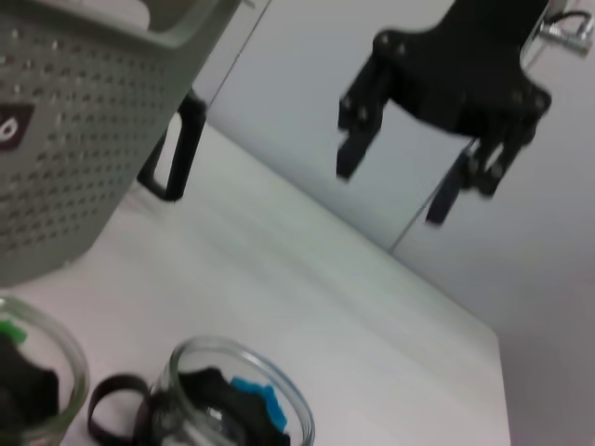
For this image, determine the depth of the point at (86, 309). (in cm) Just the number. 32.8
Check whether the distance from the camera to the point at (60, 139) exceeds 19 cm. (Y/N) Y
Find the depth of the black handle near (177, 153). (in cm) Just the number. 47.3
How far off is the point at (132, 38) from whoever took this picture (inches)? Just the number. 9.2
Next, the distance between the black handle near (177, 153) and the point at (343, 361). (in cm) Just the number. 22.0
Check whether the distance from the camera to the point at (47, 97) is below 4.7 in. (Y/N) N
